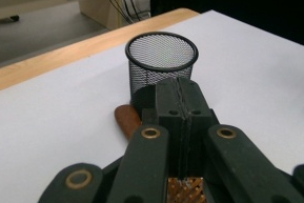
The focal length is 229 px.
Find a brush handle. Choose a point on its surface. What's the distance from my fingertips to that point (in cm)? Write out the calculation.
Where the fingertips would meet: at (171, 98), depth ~ 11.4 cm
Brush handle: at (126, 118), depth ~ 29.3 cm
Forward = object depth - fingertip depth = 29.3 - 11.4 = 17.9 cm
Right of the fingertips ~ -4.2 cm
Down from the fingertips ~ 3.7 cm
Straight-line distance = sqrt(forward**2 + right**2 + down**2) = sqrt(17.9**2 + (-4.2)**2 + 3.7**2) = 18.8 cm
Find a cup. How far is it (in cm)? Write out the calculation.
Location: (162, 60)
Edge pixels: (130, 83), (186, 38)
Apparent span = sqrt((186 - 130)**2 + (83 - 38)**2) = 72 px
Real span ~ 9.6 cm
Depth = focal length * real span / apparent span = 229 * 9.6 / 72 = 30.5 cm
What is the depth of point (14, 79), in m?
0.400
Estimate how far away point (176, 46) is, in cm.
31.1
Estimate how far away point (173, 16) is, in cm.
65.3
